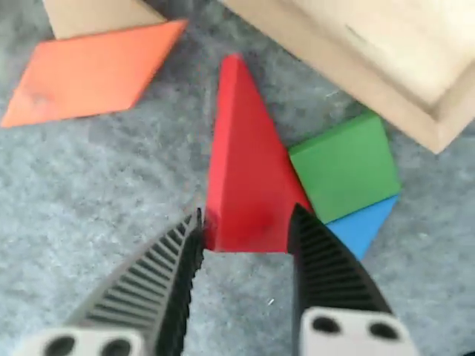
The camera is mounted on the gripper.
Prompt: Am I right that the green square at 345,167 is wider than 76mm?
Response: No.

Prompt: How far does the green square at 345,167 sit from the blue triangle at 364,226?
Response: ~3.1cm.

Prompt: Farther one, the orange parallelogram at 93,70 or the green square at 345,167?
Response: The green square.

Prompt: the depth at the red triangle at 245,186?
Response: ~12.0cm.

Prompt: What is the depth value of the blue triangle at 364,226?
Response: ~14.6cm.

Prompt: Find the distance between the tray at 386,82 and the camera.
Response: ~12.5cm.

